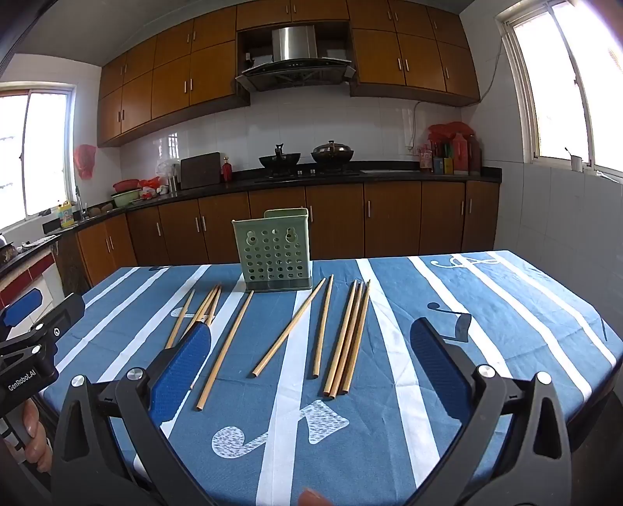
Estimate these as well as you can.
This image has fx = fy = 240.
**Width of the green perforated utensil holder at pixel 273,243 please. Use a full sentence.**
The width across the green perforated utensil holder at pixel 273,243 works out to 4.9 inches.

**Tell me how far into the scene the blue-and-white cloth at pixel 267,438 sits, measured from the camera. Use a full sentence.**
The blue-and-white cloth at pixel 267,438 sits 6.8 inches from the camera.

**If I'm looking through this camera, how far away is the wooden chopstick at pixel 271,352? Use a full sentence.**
Along the camera's viewing axis, the wooden chopstick at pixel 271,352 is 11.2 inches out.

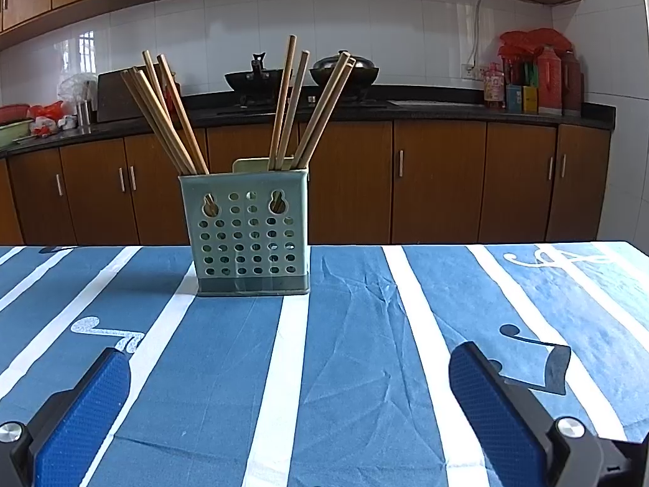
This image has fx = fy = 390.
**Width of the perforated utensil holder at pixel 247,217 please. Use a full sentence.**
The width across the perforated utensil holder at pixel 247,217 works out to 4.9 inches.

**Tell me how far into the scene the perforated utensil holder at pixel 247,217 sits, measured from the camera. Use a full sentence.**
The perforated utensil holder at pixel 247,217 sits 15.4 inches from the camera.

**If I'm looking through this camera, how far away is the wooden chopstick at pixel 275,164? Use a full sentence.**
Along the camera's viewing axis, the wooden chopstick at pixel 275,164 is 14.5 inches out.

